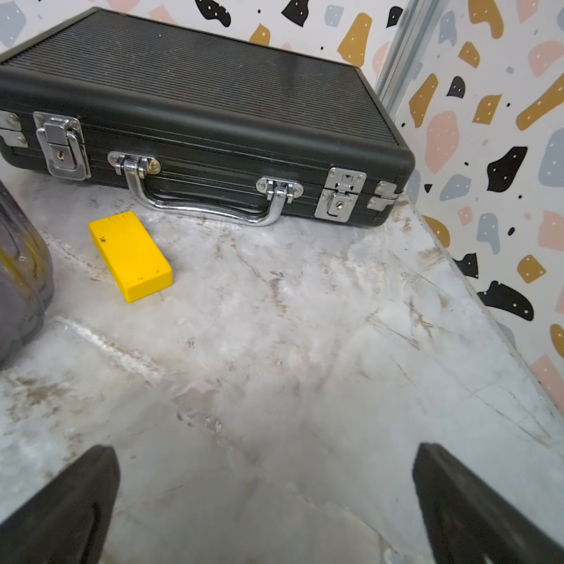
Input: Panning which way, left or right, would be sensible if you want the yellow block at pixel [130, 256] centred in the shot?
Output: left
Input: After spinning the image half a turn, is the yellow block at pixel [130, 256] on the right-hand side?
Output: yes
